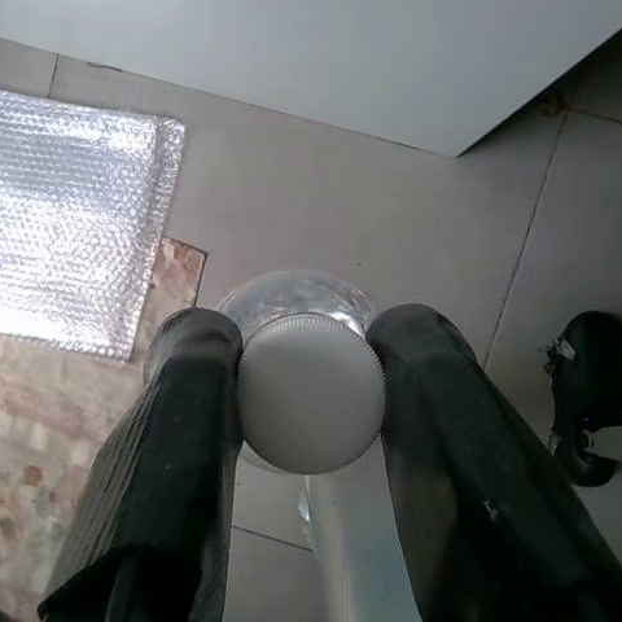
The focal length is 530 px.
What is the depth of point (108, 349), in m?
0.637
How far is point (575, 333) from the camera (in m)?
0.593
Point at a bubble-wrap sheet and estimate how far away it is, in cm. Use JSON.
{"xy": [31, 200], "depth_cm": 61.6}
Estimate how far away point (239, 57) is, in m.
0.481
